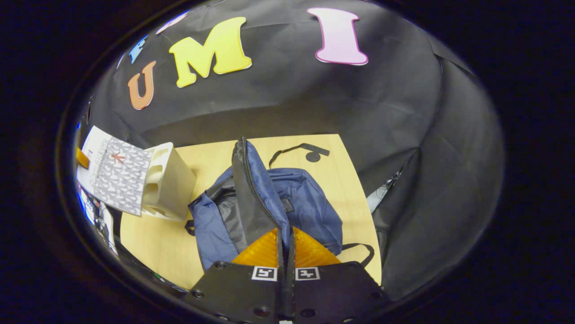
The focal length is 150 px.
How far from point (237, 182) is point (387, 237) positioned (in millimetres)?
1073

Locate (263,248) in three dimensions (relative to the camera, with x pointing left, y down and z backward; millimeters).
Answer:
(16, 63, -101)

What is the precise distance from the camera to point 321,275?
0.062 meters

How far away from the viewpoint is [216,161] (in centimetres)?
57.7

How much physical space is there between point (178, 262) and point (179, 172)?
1.132 ft

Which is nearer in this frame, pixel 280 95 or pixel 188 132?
pixel 280 95

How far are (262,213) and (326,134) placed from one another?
56.9cm

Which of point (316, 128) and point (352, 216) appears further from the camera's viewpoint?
point (316, 128)

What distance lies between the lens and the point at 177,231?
37.1cm

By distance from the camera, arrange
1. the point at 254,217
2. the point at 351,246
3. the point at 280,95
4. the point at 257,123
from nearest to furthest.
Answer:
the point at 254,217, the point at 351,246, the point at 280,95, the point at 257,123

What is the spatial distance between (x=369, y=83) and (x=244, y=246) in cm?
66.2

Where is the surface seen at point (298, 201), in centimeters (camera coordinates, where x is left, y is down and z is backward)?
(-3.8, 7.3, -37.7)

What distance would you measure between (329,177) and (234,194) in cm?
30.6

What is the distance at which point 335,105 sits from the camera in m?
0.452

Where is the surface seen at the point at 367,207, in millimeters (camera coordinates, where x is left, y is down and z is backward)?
(-252, 108, -391)

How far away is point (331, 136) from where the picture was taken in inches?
23.95

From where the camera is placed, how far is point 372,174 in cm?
70.4

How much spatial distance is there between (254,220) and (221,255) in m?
0.248

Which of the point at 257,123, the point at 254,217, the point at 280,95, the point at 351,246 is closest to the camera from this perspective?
the point at 254,217

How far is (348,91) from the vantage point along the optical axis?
389mm

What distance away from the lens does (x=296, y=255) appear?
0.300 ft

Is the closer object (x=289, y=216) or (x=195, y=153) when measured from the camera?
(x=289, y=216)

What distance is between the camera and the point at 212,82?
1.314ft
